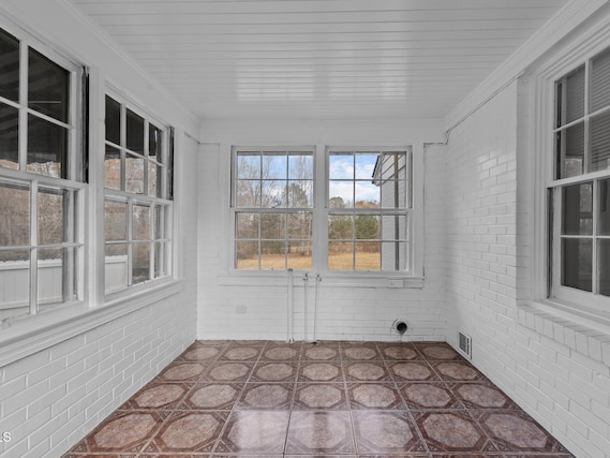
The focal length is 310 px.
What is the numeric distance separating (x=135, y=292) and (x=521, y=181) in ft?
10.2

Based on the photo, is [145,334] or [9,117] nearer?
[9,117]

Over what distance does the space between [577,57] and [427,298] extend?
2.50m

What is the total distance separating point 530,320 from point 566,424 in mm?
603

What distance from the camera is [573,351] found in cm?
175

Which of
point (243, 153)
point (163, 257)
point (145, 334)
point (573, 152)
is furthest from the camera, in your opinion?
point (243, 153)

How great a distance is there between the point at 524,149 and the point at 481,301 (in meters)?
1.33

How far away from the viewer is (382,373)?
2749 millimetres

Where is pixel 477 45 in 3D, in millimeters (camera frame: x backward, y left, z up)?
(-2131, -1208, 1280)

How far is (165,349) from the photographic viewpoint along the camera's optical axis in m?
2.95

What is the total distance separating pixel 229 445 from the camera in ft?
6.18

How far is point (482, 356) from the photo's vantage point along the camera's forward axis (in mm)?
2698

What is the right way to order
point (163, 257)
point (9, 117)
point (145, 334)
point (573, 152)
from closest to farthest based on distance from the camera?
point (9, 117)
point (573, 152)
point (145, 334)
point (163, 257)

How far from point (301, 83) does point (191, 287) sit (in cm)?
242

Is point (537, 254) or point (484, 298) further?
point (484, 298)

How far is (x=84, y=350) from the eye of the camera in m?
2.01

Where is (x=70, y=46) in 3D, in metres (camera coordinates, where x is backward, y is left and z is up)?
(-1.89, 1.37, 1.06)

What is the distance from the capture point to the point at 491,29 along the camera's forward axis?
77.1 inches

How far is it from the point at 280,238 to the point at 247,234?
401 mm

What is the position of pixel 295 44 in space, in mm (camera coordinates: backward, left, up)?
(-2155, 62, 1268)

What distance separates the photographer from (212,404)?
232cm

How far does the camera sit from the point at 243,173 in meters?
3.76

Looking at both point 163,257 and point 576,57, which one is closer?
point 576,57
